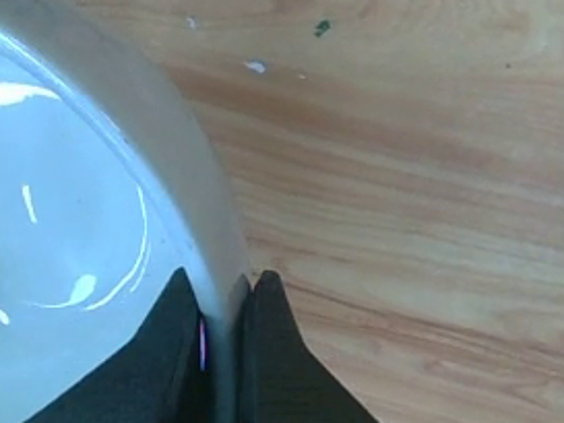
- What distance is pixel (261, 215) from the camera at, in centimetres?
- around 30.3 cm
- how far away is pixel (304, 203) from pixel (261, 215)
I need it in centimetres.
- around 1.5 cm
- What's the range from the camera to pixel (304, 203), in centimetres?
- around 30.0 cm
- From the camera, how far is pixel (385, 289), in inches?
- around 11.9 in
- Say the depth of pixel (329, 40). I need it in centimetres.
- around 29.2 cm
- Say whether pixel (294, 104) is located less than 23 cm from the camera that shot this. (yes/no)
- no
